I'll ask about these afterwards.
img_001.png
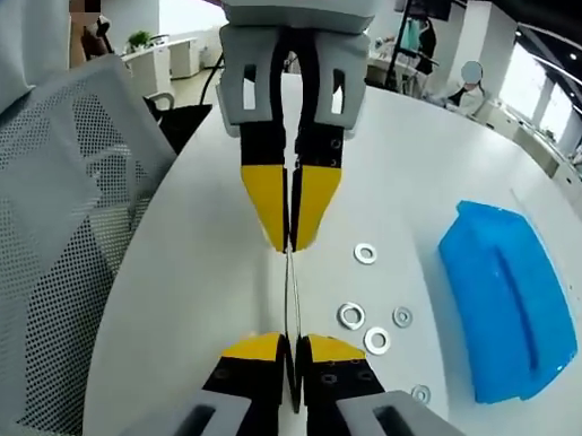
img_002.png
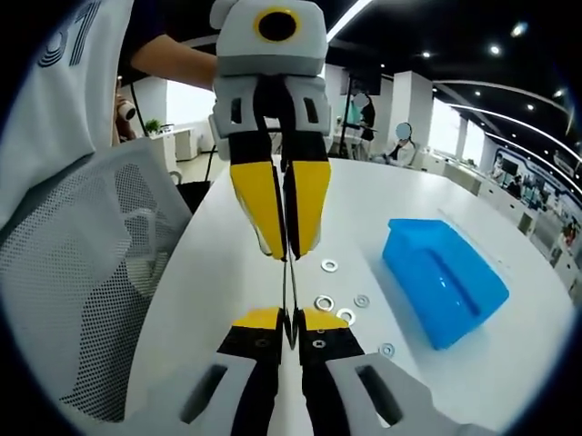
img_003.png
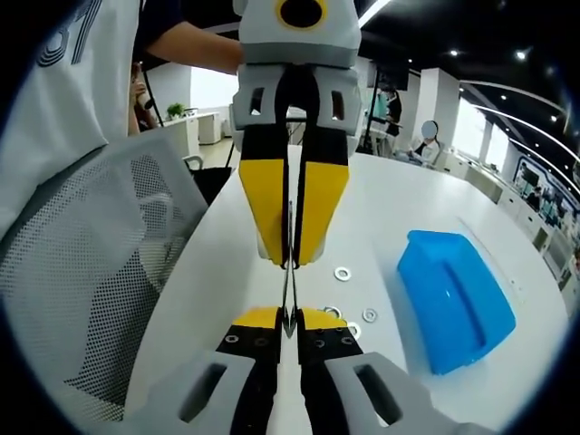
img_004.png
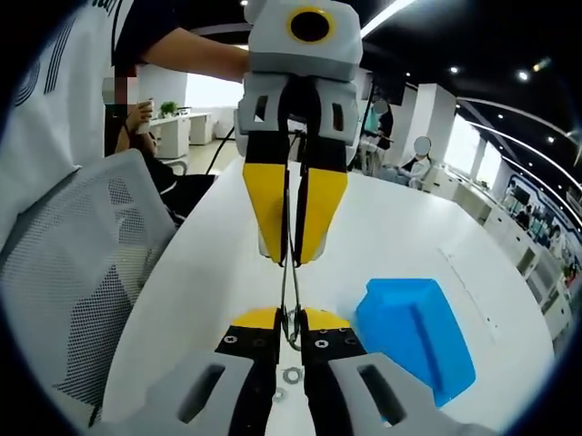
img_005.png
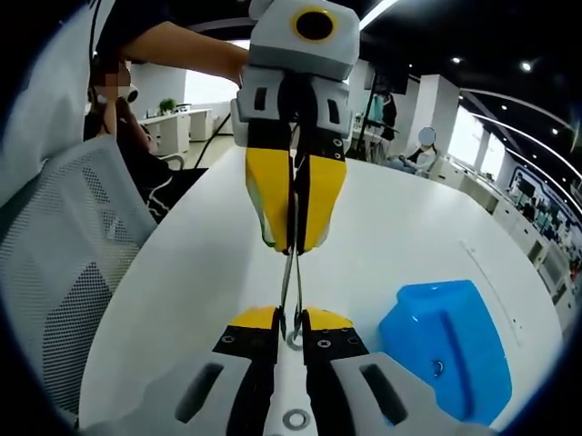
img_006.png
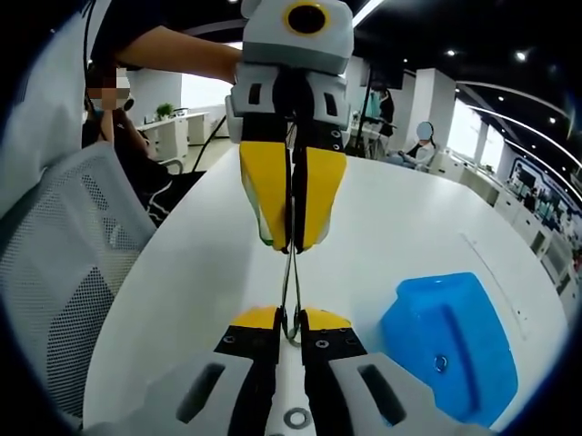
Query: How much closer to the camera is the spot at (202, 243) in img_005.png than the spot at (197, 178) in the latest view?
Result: 0.633 m
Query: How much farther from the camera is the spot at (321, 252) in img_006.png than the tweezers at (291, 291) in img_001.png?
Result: 0.075 m
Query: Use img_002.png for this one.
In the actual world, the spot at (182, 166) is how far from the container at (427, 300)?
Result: Approximately 4.021 m
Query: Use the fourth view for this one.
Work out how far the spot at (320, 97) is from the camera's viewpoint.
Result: Approximately 0.105 m
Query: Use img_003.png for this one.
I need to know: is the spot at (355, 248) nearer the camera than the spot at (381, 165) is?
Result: Yep
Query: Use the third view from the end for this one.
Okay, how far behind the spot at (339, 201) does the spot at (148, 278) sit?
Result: Approximately 0.108 m
